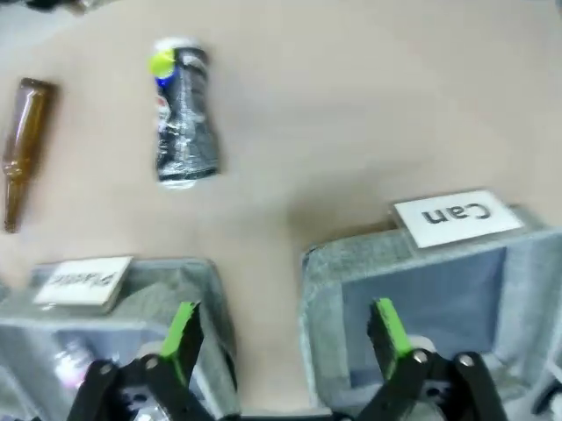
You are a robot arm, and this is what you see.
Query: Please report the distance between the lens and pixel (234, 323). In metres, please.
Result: 0.338 m.
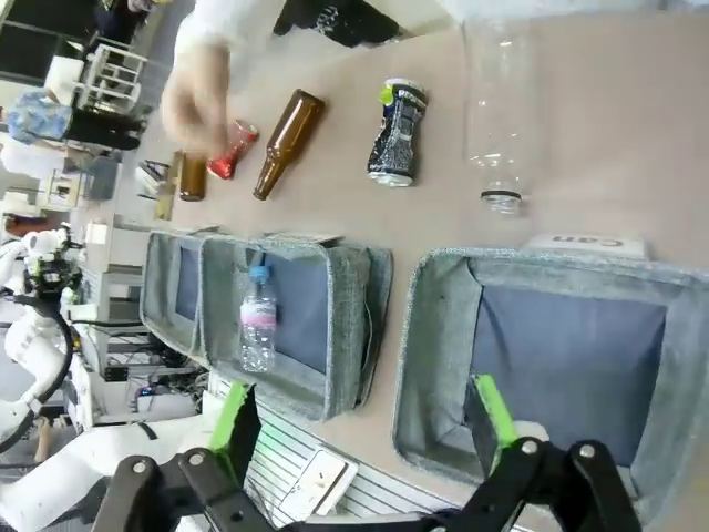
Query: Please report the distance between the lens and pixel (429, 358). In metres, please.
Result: 0.421 m.
